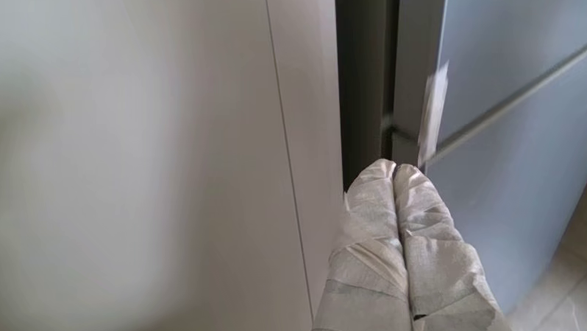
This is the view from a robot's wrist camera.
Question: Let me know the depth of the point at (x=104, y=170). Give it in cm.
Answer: 34.7 centimetres, roughly.

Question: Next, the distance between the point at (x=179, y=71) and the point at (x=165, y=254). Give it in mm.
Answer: I get 161 millimetres.

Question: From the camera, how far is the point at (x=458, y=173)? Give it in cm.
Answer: 52.1 centimetres from the camera.

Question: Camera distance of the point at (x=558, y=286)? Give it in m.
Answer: It's roughly 1.193 metres from the lens.

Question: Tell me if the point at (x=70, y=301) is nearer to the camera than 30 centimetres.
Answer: no

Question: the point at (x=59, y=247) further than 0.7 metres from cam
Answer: no

